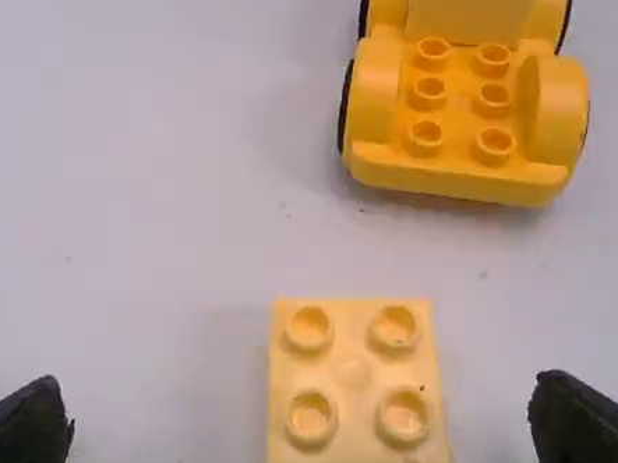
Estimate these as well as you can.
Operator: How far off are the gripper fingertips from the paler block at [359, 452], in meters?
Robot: Around 0.013 m, I'd say.
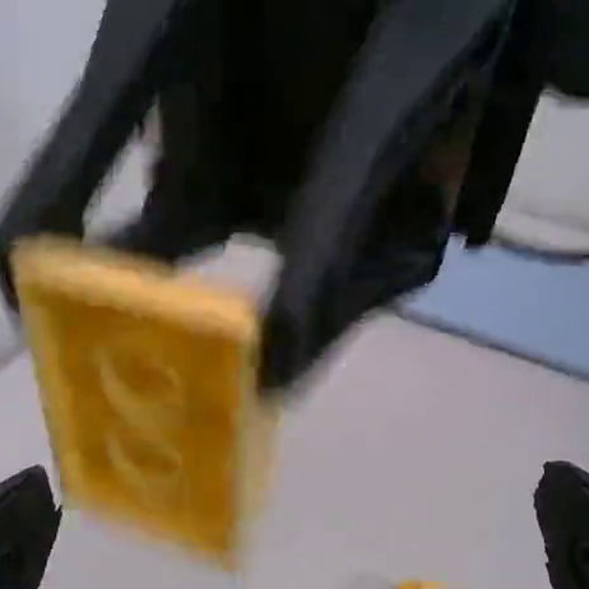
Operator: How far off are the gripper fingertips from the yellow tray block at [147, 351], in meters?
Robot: Around 0.051 m, I'd say.
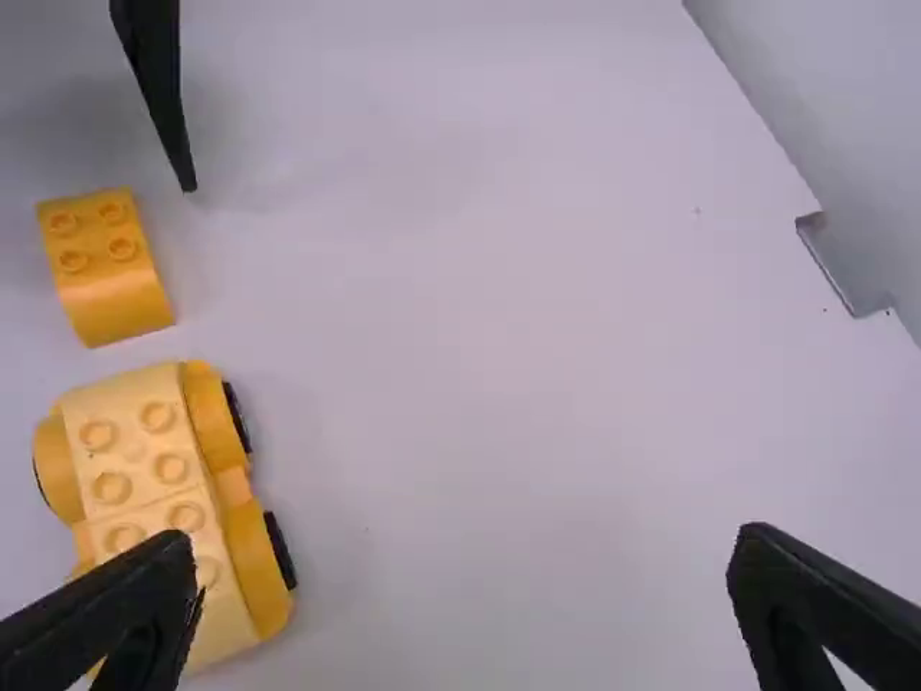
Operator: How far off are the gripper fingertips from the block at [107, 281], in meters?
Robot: Around 0.176 m, I'd say.
